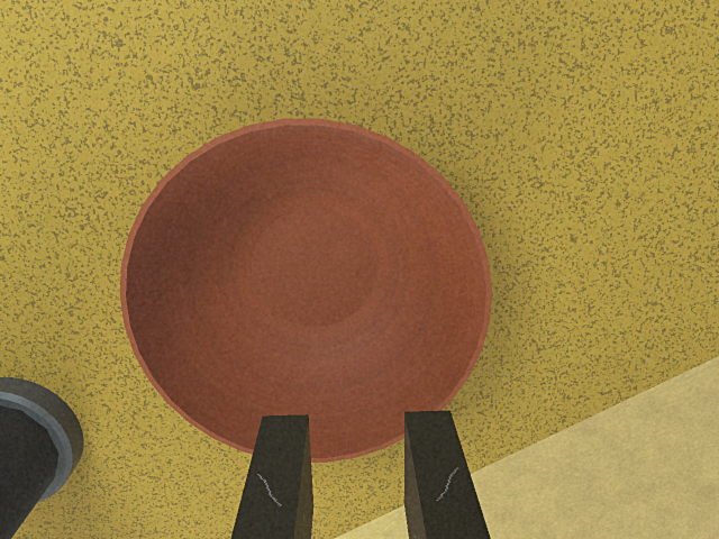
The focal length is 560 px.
The z-distance from the camera to the bowl at (306, 285) is 34.9 centimeters.
Looking through the camera, the spot at pixel (537, 209) is about 34.1 centimeters away.
From the lens, the spot at pixel (533, 124) is about 32.5 centimeters away.
In camera coordinates, the spot at pixel (573, 529) has a depth of 128.5 centimeters.
The camera's distance to the spot at pixel (12, 52) comes out to 30.5 centimeters.
Checking the spot at pixel (446, 53) against the spot at pixel (52, 366), the farther from the camera turns out to be the spot at pixel (52, 366).
Looking through the camera, the spot at pixel (608, 347) is about 37.3 centimeters away.
